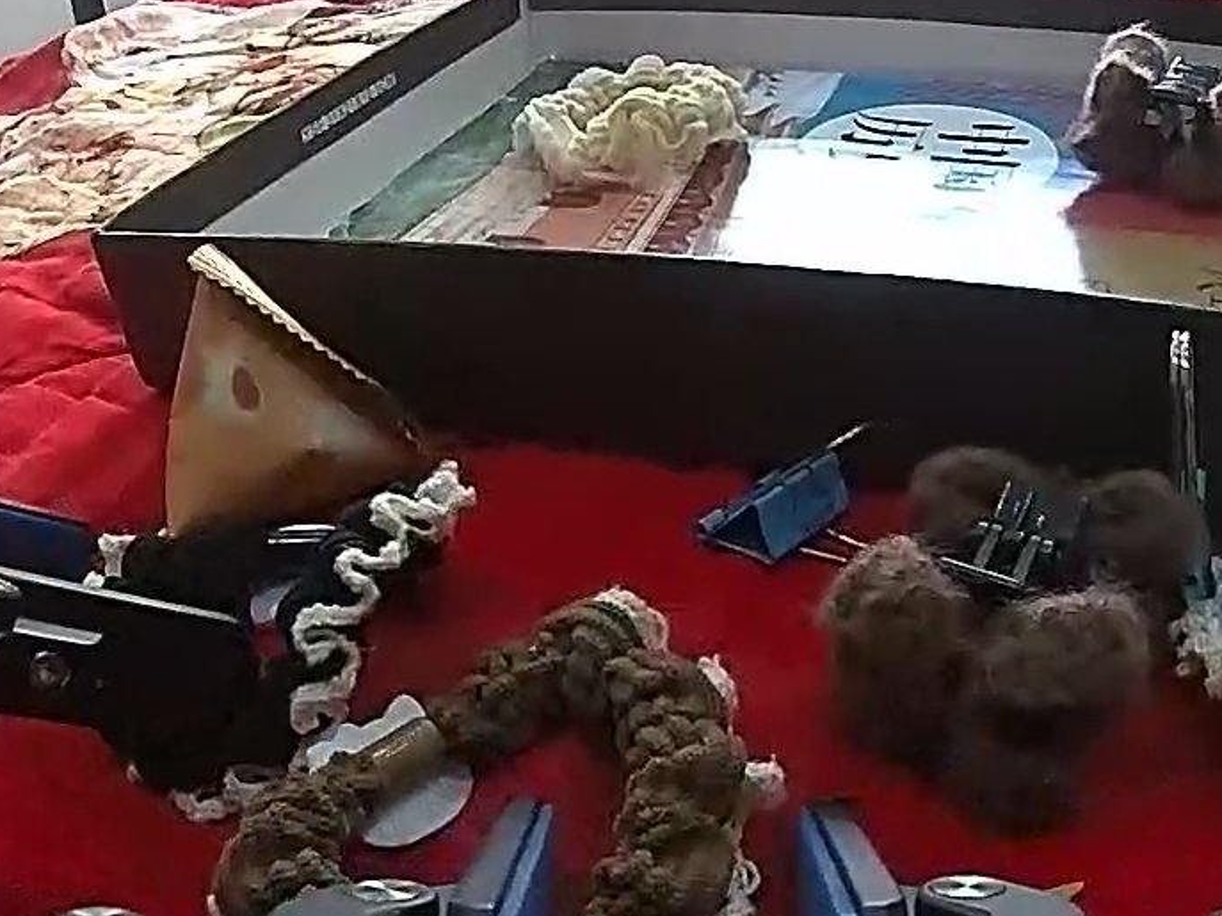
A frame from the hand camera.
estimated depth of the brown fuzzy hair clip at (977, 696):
6 inches.
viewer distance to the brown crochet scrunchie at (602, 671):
7 inches.
